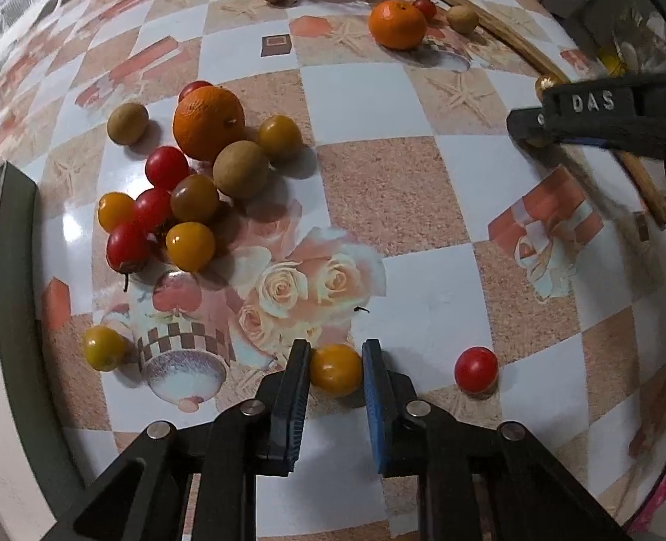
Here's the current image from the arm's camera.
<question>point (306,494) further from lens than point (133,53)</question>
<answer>no</answer>
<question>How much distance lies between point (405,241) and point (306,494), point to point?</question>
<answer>12.7 centimetres</answer>
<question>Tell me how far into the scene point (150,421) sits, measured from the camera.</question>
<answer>11.8 centimetres</answer>
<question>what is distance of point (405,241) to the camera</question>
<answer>14.1 centimetres</answer>
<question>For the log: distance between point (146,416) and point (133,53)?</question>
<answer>26.0 centimetres</answer>
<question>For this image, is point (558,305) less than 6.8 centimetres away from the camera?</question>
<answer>no</answer>
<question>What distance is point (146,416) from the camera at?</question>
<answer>11.8 centimetres</answer>
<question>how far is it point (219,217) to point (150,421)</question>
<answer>10.6 centimetres</answer>
